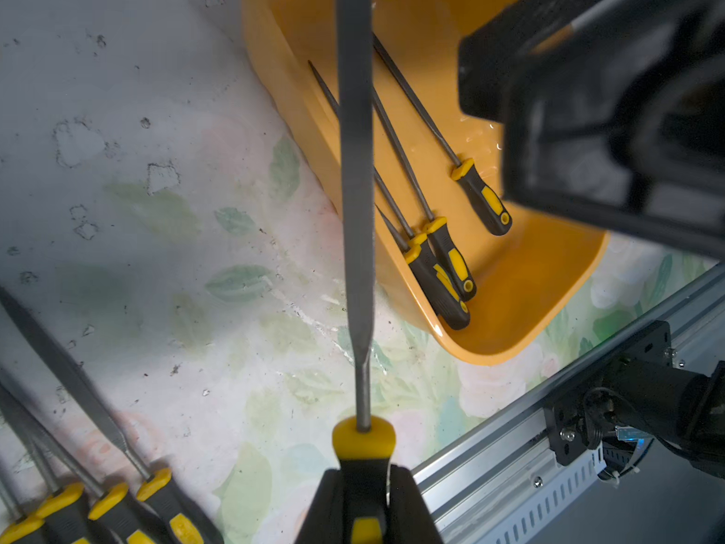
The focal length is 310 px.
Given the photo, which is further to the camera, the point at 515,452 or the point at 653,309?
the point at 653,309

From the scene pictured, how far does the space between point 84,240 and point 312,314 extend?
0.117 m

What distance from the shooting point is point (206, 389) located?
0.176 meters

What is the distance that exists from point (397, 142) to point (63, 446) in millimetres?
237

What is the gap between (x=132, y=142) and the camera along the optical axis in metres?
0.159

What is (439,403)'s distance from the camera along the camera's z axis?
0.240 m

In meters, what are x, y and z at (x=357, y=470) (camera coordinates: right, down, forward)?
(-0.001, 0.042, 0.068)

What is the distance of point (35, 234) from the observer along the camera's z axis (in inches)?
5.76

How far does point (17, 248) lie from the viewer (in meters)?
0.144

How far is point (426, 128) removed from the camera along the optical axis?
0.719ft

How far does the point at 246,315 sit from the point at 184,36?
13.8cm

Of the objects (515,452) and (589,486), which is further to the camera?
(589,486)

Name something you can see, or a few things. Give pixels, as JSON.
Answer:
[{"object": "flat file", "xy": [354, 189]}, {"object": "storage box", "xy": [533, 295]}]

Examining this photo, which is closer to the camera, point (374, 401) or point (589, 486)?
point (374, 401)

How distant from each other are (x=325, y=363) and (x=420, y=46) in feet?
0.669

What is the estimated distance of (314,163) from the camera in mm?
187

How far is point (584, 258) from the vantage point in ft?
0.664

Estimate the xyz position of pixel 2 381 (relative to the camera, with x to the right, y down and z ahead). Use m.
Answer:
(-0.165, 0.047, 0.143)
